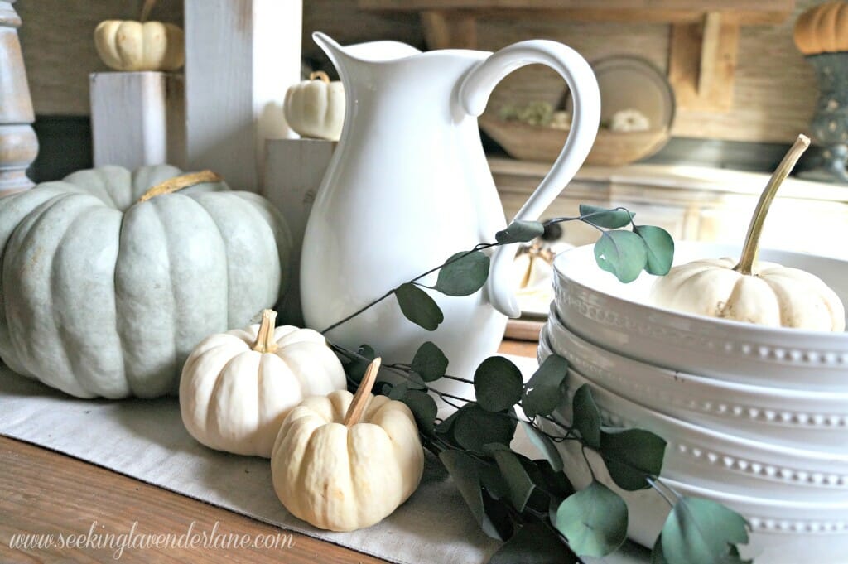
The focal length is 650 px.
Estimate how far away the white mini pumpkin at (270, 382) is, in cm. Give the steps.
Edge pixels: (195, 440), (317, 331)
Physical size ≈ 12.9 cm
Size in the image = √((317 - 195)² + (440 - 331)²) = 164 px
Depth = focal length × physical size / size in the image = 650 × 12.9 / 164 = 51.1 cm
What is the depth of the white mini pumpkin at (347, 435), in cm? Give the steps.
Edge pixels: (278, 499), (414, 418)
Physical size ≈ 10.4 cm
Size in the image = √((414 - 278)² + (499 - 418)²) = 158 px
Depth = focal length × physical size / size in the image = 650 × 10.4 / 158 = 42.8 cm
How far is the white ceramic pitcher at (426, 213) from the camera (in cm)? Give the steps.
Edge pixels: (453, 49), (453, 376)
Physical size ≈ 28.7 cm
Size in the image = 376 - 49 = 327 px
Depth = focal length × physical size / size in the image = 650 × 28.7 / 327 = 57.0 cm
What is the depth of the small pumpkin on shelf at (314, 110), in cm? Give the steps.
Edge pixels: (315, 71), (315, 139)
Physical size ≈ 8.4 cm
Size in the image = 139 - 71 = 68 px
Depth = focal length × physical size / size in the image = 650 × 8.4 / 68 = 80.3 cm
